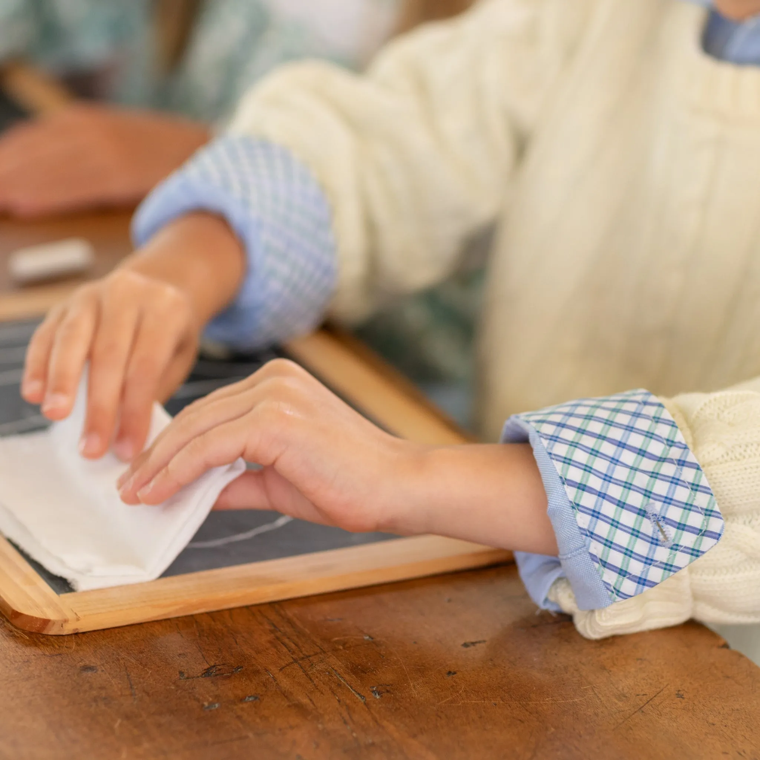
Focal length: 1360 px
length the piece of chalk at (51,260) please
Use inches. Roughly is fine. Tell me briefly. The actual length of the piece of chalk at (51,260) is close to 2 inches.
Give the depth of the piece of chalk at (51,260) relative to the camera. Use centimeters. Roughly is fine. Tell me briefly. From the viewpoint of this photo, the piece of chalk at (51,260) is 74 centimeters away.
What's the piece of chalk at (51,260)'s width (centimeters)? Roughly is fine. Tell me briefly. The piece of chalk at (51,260) is roughly 2 centimeters across.
